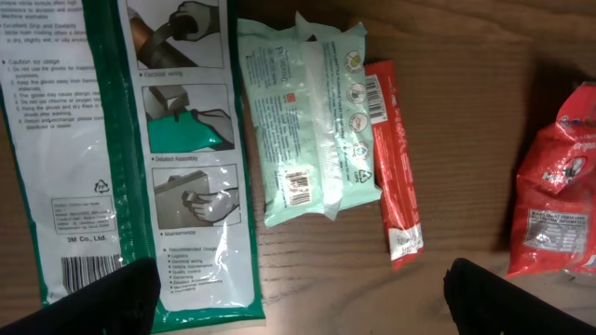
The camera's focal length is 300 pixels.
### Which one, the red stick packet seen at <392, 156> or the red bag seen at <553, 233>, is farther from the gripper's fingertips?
The red bag.

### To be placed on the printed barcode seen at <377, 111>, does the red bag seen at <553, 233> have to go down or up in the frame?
Up.

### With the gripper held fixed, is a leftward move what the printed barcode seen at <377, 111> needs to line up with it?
Yes.

